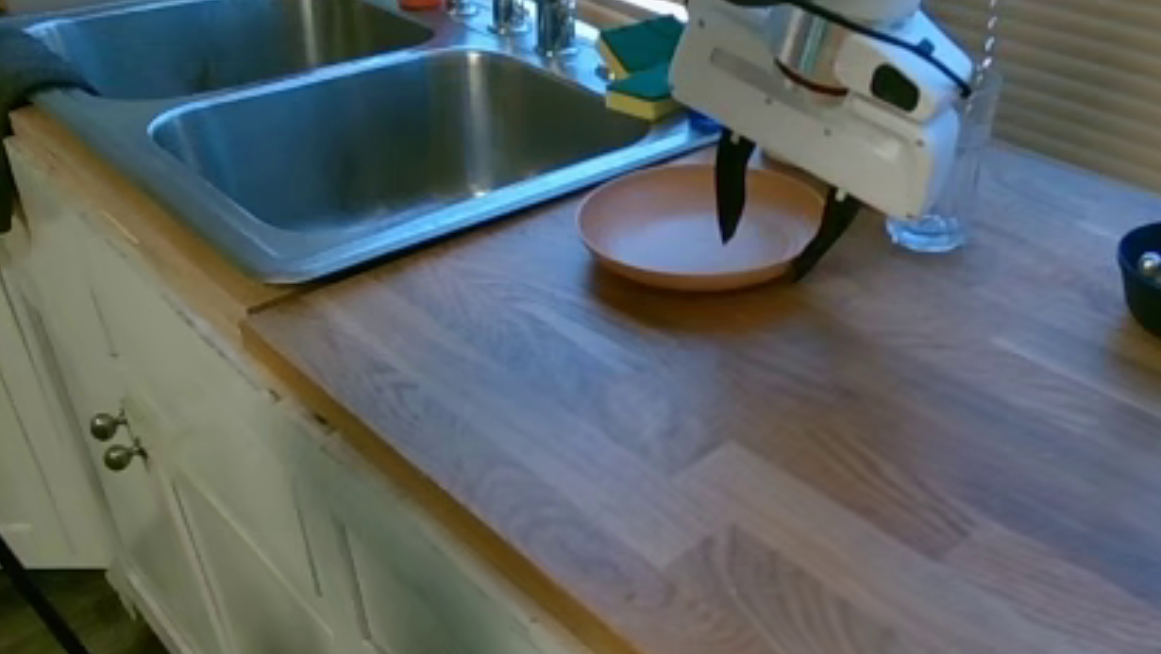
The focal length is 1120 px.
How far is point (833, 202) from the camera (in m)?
0.74
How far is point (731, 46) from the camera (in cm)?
71.9
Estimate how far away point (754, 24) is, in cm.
70.5
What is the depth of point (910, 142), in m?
0.68
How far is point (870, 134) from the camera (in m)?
0.70
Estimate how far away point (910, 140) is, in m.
0.68
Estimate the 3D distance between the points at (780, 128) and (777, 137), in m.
0.007
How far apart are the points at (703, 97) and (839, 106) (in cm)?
10.0
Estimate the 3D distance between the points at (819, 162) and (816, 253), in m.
0.07
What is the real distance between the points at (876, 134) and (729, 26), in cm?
11.6
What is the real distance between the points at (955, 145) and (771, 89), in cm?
12.3
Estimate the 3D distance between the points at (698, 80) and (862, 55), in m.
0.14
